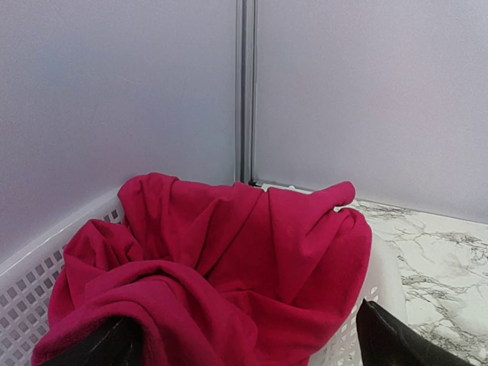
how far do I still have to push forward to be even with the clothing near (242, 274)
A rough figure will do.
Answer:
11 centimeters forward.
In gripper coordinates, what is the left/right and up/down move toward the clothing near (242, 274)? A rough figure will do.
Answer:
1 centimeter left / 7 centimeters down.
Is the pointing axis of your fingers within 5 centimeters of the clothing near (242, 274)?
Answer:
no
